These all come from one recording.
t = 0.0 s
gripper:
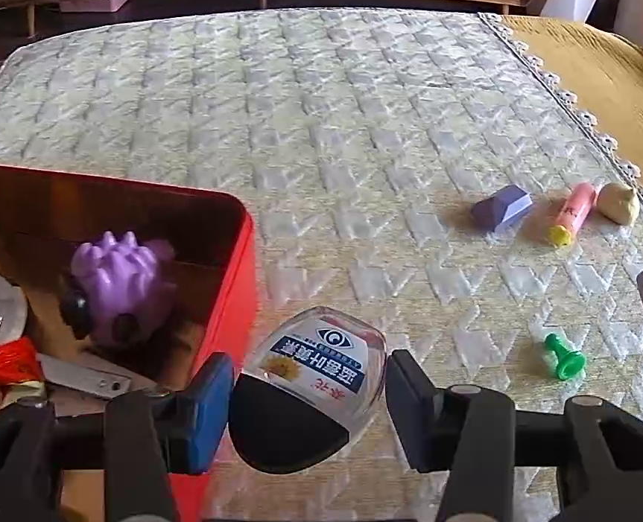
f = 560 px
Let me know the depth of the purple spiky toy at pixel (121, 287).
Approximately 226 millimeters

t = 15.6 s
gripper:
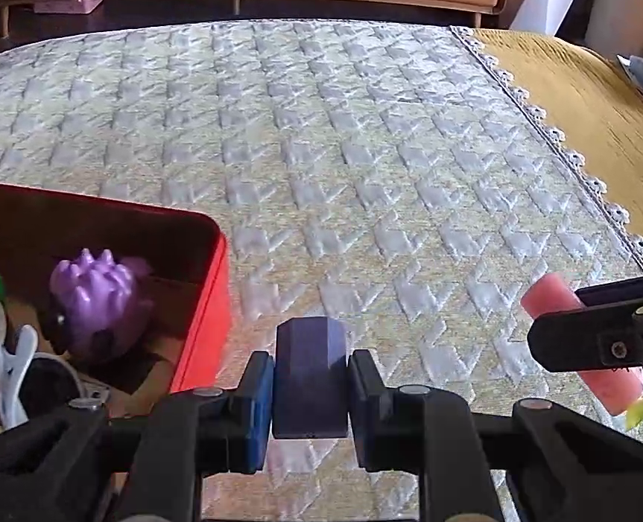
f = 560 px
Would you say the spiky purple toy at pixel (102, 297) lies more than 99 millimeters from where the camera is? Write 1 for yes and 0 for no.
1

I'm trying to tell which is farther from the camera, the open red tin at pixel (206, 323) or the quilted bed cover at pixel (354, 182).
The quilted bed cover

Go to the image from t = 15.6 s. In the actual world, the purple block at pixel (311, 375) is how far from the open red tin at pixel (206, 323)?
Approximately 92 millimeters

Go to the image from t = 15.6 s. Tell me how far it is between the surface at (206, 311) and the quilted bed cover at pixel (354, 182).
Approximately 183 millimeters

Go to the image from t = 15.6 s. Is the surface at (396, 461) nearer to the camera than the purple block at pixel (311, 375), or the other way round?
The surface at (396, 461)

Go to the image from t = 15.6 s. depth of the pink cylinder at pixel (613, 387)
Approximately 154 millimeters

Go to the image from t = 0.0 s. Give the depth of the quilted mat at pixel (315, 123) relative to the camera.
Approximately 402 millimeters

